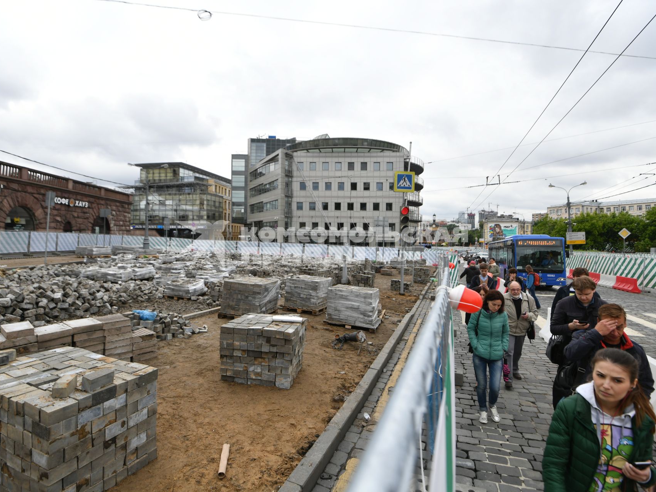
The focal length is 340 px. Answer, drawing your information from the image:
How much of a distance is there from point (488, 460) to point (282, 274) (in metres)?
16.9

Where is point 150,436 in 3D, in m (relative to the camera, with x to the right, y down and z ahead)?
(-2.05, 2.20, 3.91)

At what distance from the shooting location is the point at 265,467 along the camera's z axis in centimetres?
394

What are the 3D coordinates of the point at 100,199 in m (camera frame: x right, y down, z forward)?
(-22.58, -4.59, 33.34)

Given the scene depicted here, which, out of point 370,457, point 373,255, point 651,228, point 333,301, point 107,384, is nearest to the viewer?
point 370,457

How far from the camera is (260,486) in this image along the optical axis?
365cm

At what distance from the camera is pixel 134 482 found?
3605mm

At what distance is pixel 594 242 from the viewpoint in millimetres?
52514

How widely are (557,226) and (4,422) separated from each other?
264 feet

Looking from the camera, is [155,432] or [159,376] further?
[159,376]

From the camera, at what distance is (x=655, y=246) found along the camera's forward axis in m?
47.1

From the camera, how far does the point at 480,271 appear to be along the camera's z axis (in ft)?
32.4

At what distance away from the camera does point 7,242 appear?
23.0 metres

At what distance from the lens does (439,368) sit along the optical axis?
7.34ft

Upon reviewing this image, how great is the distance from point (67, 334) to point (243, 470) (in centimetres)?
351

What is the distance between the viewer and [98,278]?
581 inches

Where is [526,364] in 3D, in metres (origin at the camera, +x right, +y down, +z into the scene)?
(4.38, 2.61, 7.66)

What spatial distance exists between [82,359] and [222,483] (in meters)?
2.32

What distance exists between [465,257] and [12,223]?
44.2 m

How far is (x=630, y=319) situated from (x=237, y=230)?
63.1 meters

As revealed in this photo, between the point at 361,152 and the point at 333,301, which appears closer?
the point at 333,301

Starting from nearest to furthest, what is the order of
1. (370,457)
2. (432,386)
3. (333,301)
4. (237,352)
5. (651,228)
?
(370,457) → (432,386) → (237,352) → (333,301) → (651,228)
